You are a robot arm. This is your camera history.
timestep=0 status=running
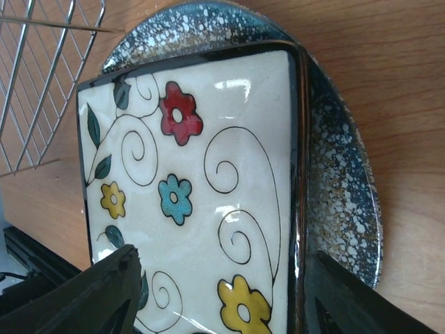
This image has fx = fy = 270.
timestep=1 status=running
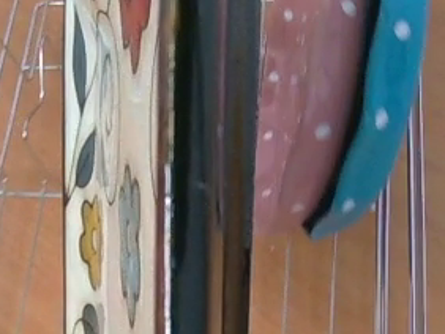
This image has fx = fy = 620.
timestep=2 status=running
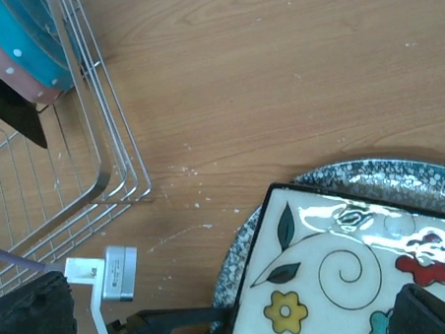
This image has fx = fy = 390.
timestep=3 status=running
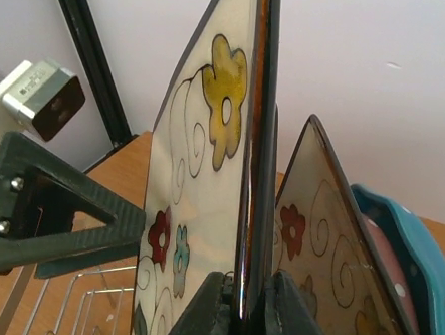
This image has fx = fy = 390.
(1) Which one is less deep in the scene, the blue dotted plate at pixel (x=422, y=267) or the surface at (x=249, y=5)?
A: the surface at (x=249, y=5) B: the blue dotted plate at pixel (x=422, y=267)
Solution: A
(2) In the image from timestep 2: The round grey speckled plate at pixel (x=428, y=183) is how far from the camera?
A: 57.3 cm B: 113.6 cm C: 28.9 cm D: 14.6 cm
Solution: C
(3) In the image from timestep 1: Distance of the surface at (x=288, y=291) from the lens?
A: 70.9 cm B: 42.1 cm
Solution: B
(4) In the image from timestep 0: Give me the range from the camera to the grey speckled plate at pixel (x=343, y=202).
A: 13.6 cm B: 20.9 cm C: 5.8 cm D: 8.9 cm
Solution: A
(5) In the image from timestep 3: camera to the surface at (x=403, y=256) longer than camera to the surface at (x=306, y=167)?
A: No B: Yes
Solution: A
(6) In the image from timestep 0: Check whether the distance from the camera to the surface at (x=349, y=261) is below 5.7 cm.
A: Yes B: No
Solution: B
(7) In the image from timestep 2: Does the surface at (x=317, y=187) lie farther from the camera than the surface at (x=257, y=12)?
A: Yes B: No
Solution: B
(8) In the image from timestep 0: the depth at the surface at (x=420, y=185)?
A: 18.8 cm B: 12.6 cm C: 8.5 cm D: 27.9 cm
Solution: B
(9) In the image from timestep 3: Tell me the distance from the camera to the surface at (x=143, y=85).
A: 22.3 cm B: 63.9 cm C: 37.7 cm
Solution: B
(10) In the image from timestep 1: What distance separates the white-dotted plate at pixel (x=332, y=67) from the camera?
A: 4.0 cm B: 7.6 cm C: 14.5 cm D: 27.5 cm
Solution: D
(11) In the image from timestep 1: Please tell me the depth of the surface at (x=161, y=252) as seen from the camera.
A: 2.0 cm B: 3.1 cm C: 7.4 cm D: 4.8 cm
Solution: C
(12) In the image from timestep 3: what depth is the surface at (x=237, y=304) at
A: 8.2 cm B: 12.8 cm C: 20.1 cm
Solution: A
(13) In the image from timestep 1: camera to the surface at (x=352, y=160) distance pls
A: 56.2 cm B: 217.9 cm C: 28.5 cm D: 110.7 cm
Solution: C
